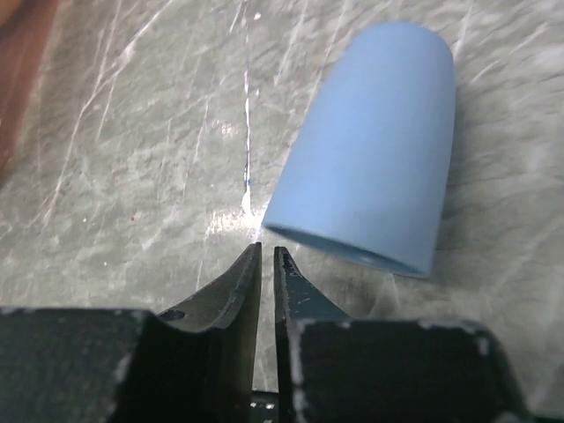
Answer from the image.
Is the target, the light-blue cup at (370, 141), left or right of where the fingers are? right
What's the depth to the light-blue cup at (370, 141)? Give it in centimetres. Number only. 13.0
